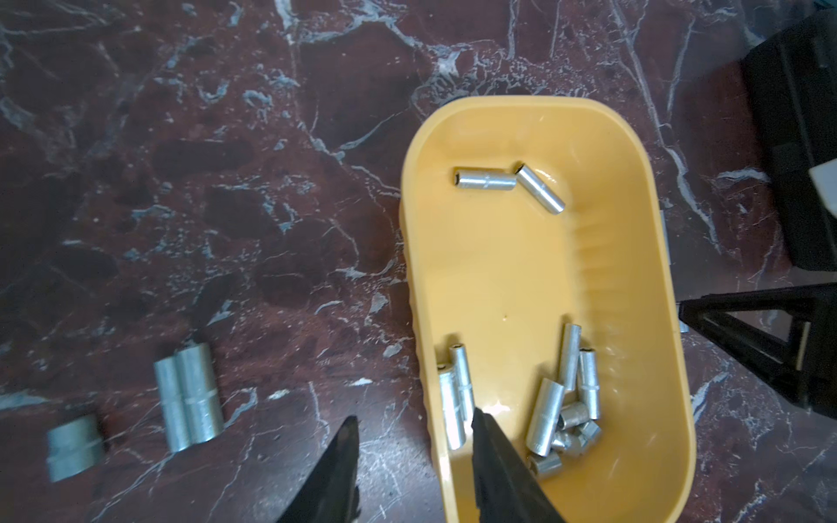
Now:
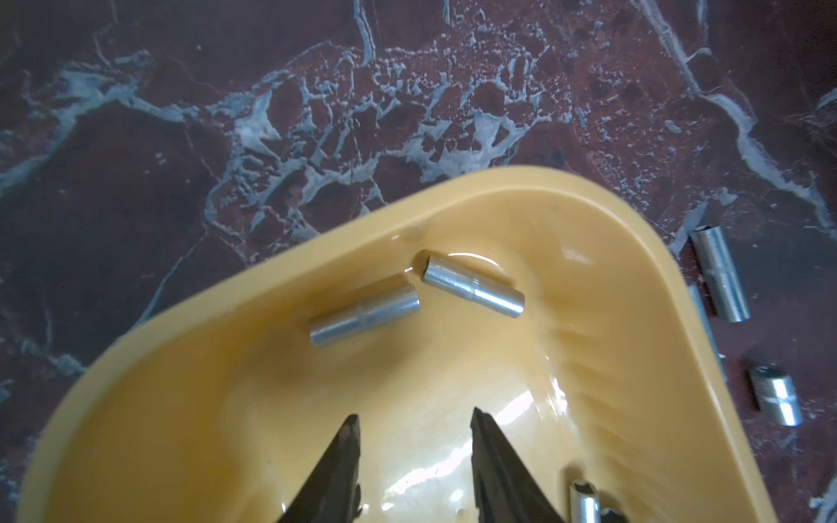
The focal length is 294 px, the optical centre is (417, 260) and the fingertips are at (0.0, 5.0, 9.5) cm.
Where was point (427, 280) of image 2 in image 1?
[518, 176]
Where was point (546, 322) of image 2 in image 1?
[572, 225]
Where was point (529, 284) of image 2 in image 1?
[568, 201]
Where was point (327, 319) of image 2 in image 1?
[469, 172]
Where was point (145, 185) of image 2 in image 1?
[386, 69]
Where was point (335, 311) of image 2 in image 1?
[474, 169]
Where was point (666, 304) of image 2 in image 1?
[647, 200]
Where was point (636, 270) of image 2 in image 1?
[634, 175]
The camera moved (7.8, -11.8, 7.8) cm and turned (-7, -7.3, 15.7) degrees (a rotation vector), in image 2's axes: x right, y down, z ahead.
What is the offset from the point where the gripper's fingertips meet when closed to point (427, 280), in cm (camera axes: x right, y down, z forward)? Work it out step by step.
Same point in image 1: (518, 176)
Lens distortion: small
Corrected for the turn = (518, 176) rotated by (7, 7.3, -15.7) degrees = (533, 98)
Disparity in y = 98 - 280 = -182 px
Pixels from centre = 98 - 260 = -162 px
Depth = (focal length × move down - pixels from centre × move ahead) / disparity = (294 × (-11.8) - (-162) × 7.8) / (-182) = (-3469.2 - (-1263.6)) / (-182) = -2205.6 / (-182) = 12.1 cm
Right of the camera = (x - centre x) × depth / focal length = (427 - 417) × 12.1 / 294 = 0.4 cm
Down from the camera = (y - centre y) × depth / focal length = (280 - 260) × 12.1 / 294 = 0.8 cm
From the fingertips = (right, down, depth) - fingertips = (0.4, 0.8, 12.1) - (0.0, 5.0, 9.5) = (0.4, -4.2, 2.6) cm
Would the fingertips close on that exact spot? no
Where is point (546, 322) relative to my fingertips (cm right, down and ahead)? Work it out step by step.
Same point in image 1: (572, 225)
Lens distortion: small
Corrected for the turn = (572, 225) rotated by (7, 7.3, -15.7) degrees = (607, 133)
Disparity in y = 133 - 322 = -189 px
Pixels from centre = 133 - 260 = -127 px
Depth = (focal length × move down - pixels from centre × move ahead) / disparity = (294 × (-11.8) - (-127) × 7.8) / (-189) = (-3469.2 - (-990.6)) / (-189) = -2478.6 / (-189) = 13.1 cm
Right of the camera ≈ 5.7 cm
Down from the camera ≈ 2.6 cm
From the fingertips = (right, down, depth) - fingertips = (5.7, 2.6, 13.1) - (0.0, 5.0, 9.5) = (5.7, -2.4, 3.6) cm
Would the fingertips close on that exact spot? no
